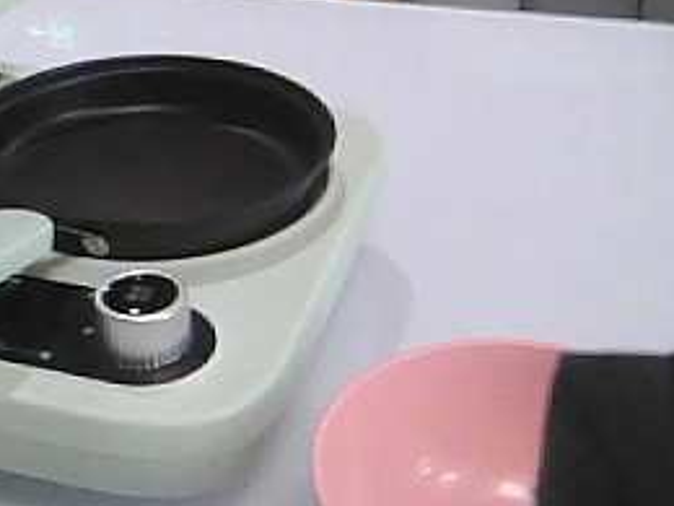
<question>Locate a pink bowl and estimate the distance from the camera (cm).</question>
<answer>(410, 486), 44 centimetres</answer>
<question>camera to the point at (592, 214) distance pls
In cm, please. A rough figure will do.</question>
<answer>65</answer>
